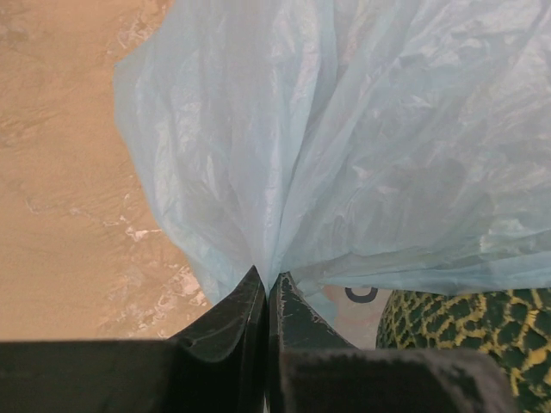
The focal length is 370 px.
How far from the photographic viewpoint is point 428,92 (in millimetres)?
220

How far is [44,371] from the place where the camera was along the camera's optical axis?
3.3 centimetres

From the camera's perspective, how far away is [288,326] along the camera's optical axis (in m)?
0.084

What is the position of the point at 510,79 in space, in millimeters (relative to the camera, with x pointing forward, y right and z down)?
(217, 143, -77)

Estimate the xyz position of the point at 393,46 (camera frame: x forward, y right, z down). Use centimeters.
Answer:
(22.0, 7.1, -9.7)

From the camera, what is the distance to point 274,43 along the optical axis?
19.6cm

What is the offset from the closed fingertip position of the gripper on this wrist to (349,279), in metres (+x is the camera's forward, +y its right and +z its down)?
(0.053, 0.042, 0.014)

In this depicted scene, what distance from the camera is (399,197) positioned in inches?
8.53

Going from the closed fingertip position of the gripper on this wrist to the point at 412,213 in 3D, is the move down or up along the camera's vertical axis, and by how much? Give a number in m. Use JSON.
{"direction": "up", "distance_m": 0.021}

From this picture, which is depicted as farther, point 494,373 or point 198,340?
point 198,340

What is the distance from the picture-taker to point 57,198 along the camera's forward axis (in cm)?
31.4

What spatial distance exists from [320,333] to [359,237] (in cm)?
13.7

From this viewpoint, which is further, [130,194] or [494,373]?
[130,194]

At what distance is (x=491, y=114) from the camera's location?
218 mm

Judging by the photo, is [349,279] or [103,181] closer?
[349,279]

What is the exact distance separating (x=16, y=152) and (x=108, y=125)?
8.0 cm

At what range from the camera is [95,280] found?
12.35 inches

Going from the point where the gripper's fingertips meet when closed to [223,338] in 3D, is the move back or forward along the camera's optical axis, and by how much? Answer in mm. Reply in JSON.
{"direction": "back", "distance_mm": 72}

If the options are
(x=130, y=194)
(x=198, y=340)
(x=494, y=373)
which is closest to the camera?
(x=494, y=373)

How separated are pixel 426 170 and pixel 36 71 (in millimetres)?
318

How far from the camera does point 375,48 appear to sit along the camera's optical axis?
219 mm

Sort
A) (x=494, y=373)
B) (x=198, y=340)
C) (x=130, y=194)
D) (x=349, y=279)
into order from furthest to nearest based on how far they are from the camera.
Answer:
1. (x=130, y=194)
2. (x=349, y=279)
3. (x=198, y=340)
4. (x=494, y=373)

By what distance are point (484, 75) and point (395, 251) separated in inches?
4.77

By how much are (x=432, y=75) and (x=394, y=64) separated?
25 mm

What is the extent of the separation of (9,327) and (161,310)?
0.422 feet

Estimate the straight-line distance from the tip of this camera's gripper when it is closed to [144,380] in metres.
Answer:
0.117

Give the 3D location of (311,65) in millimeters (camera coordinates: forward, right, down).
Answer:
(199, 19, -76)
